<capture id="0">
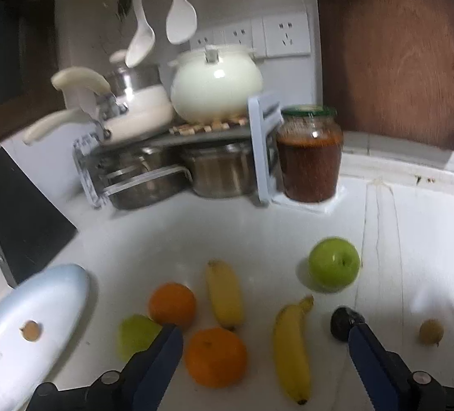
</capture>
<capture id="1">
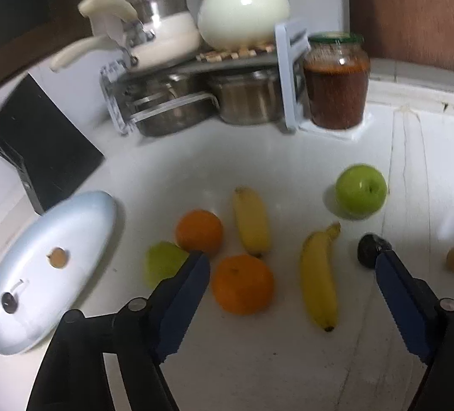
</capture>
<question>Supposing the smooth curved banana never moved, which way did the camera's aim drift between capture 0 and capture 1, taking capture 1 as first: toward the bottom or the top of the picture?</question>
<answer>the top</answer>
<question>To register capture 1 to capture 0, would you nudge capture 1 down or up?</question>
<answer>down</answer>
